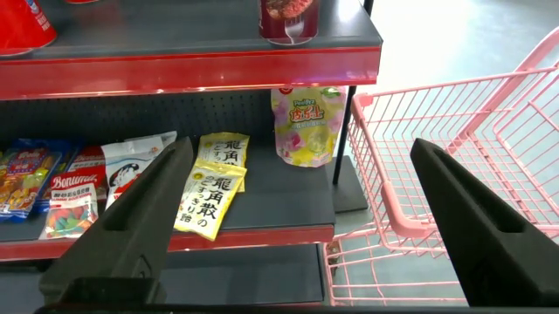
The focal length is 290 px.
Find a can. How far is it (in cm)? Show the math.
Position in the image: (288, 16)
Endpoints: (259, 23), (318, 23)
Span in the image = 318 − 259 = 59 px
Actual span ≈ 5.9 cm
Depth = focal length × actual span ÷ span in the image = 290 × 5.9 ÷ 59 = 29.0 cm
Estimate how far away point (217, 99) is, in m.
0.725
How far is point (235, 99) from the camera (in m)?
0.728
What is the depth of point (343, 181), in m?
1.310
